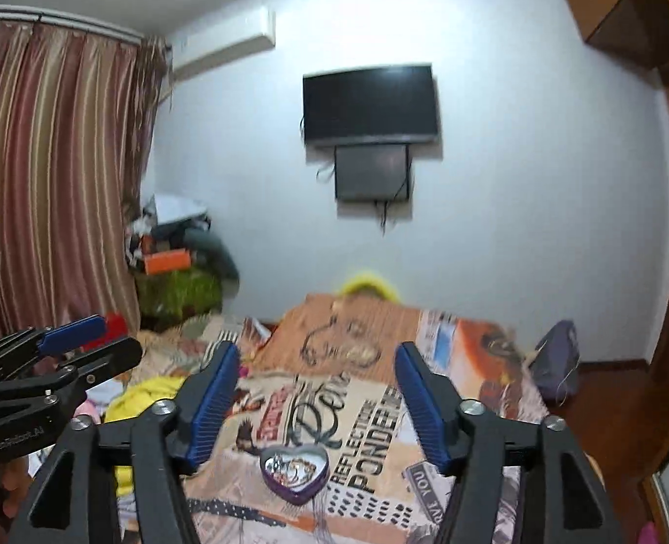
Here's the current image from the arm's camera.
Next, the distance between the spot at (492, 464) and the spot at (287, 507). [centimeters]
They're about 39.3 centimeters apart.

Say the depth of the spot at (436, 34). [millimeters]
It's 1253 millimeters away.

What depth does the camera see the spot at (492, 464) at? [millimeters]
I'd say 53 millimeters.

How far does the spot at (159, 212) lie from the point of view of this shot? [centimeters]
163.6 centimeters from the camera.

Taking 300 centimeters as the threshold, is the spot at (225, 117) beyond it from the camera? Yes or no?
No.

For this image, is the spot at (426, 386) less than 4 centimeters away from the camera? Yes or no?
No.

